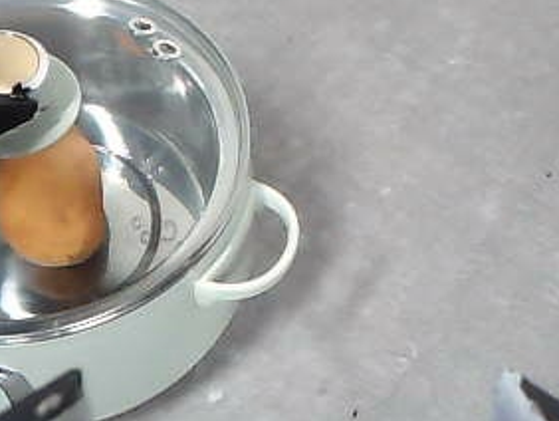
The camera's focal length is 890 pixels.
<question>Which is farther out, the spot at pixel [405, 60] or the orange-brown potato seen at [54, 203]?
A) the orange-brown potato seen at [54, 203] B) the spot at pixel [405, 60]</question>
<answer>B</answer>
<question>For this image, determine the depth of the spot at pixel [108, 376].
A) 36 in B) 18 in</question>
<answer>B</answer>
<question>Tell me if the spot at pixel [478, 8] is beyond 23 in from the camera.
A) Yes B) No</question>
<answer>A</answer>
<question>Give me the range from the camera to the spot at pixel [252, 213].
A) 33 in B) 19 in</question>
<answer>B</answer>
